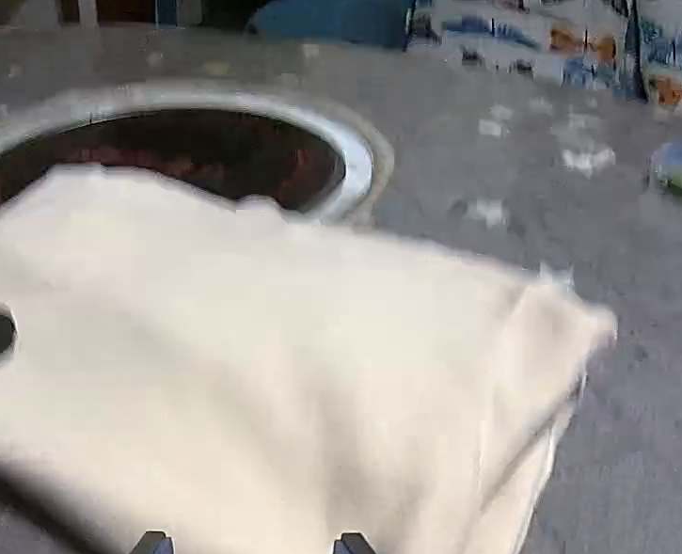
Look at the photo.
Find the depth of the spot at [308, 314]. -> 22.4 cm.
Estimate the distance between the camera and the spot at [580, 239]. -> 35.6 cm.
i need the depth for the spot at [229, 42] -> 68.5 cm.
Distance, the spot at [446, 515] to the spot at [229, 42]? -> 61.9 cm.
